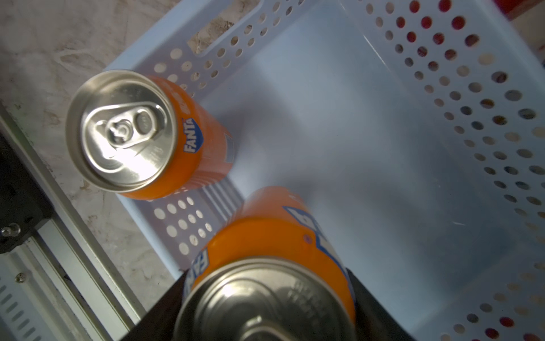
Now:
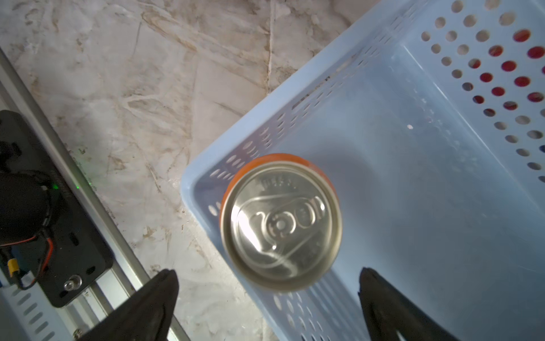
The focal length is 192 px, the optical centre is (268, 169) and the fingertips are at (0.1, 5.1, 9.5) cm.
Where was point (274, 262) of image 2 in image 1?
[120, 166]
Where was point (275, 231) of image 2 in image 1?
[117, 137]
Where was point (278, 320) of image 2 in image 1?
[155, 235]
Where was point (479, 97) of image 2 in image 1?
[399, 46]
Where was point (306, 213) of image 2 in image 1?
[146, 121]
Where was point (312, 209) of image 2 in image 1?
[152, 117]
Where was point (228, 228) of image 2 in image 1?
[77, 135]
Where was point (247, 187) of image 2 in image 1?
[94, 98]
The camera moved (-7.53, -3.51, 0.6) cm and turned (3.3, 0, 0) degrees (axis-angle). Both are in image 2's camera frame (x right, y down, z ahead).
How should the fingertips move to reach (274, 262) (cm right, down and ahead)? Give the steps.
Same point in image 1: (120, 166)
Lens distortion: small
Corrected for the turn = (120, 166) rotated by (-3.3, 0, 0) degrees = (120, 177)
Shift in x = 120 - 274 = -154 px
Pixels from centre = 120 - 268 = -148 px
Depth = (focal length × move right - pixels from centre × move ahead) / shift = (192 × (-7.53) - (-148) × 0.6) / (-154) = (-1445.76 - (-88.8)) / (-154) = -1356.96 / (-154) = 8.8 cm
Right of the camera ≈ 0.3 cm
Down from the camera ≈ 4.0 cm
Offset = (right, down, depth) - fingertips = (0.3, 4.0, 8.8) - (0.1, 5.1, 9.5) = (0.2, -1.1, -0.7) cm
Is that point where the fingertips would close? maybe
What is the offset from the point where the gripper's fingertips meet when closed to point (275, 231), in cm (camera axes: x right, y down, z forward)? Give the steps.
Same point in image 1: (117, 137)
Lens distortion: small
Corrected for the turn = (117, 137) rotated by (-3.3, 0, 0) degrees = (118, 148)
Shift in x = 118 - 275 = -157 px
Pixels from centre = 118 - 268 = -150 px
Depth = (focal length × move right - pixels from centre × move ahead) / shift = (192 × (-7.53) - (-150) × 0.6) / (-157) = (-1445.76 - (-90)) / (-157) = -1355.76 / (-157) = 8.6 cm
Right of the camera ≈ 0.3 cm
Down from the camera ≈ 2.6 cm
Offset = (right, down, depth) - fingertips = (0.3, 2.6, 8.6) - (0.1, 5.1, 9.5) = (0.2, -2.5, -0.9) cm
Is that point where the fingertips would close? no
